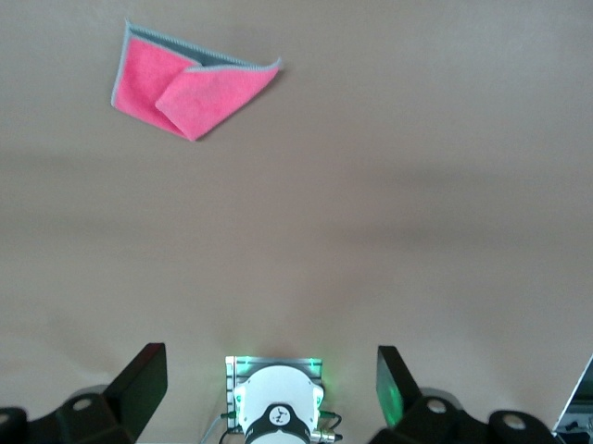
Up-down offset from the TCP line to the towel near x=182, y=87, per the wrist camera?
Options: up by 20.3 cm | down by 20.3 cm
-> up by 20.3 cm
sideways offset the towel near x=182, y=87 vs gripper
Options: left by 14.0 cm | right by 14.0 cm
-> left by 14.0 cm
How far in front of the end effector tip, along its axis, is the towel near x=182, y=87?
Options: 10.2 cm | 33.5 cm | 18.5 cm
-> 33.5 cm
